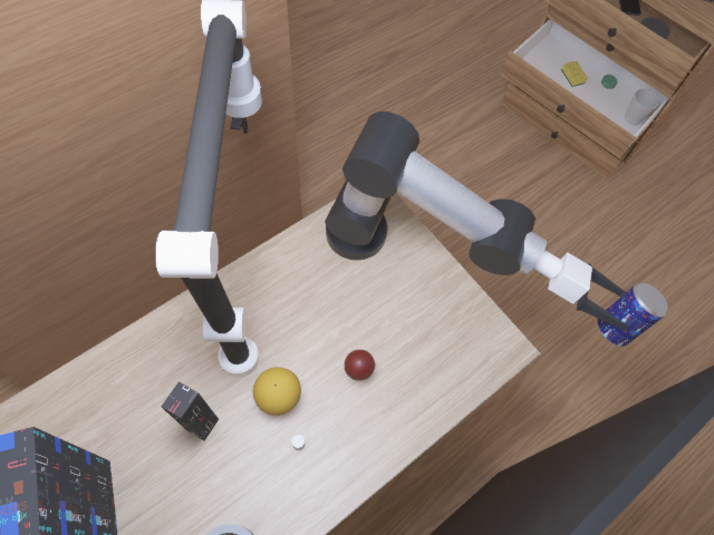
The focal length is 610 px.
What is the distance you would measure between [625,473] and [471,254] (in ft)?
1.656

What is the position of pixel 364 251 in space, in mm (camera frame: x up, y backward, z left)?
(32, -1201, -15)

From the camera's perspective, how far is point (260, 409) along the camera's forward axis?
1.059 meters

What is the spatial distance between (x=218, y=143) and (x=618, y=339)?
77.9 centimetres

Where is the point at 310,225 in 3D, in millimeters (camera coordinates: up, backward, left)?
(86, -1259, 95)

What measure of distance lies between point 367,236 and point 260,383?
32.7 centimetres

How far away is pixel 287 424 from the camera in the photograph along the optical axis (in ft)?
3.559

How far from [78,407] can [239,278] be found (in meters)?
0.355

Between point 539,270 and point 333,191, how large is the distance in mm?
1271

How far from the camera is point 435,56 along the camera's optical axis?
255.9 cm

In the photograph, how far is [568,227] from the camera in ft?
7.303

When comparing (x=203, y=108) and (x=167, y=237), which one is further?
(x=203, y=108)

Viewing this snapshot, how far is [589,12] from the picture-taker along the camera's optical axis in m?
1.921

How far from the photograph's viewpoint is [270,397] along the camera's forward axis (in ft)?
3.384

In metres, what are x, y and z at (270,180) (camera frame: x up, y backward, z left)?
(0.249, -1.745, 0.244)

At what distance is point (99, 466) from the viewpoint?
98.9 cm

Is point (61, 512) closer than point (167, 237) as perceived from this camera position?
No

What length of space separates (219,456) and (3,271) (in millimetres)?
679

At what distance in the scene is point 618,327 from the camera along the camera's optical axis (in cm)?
106.1

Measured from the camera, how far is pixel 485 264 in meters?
1.090
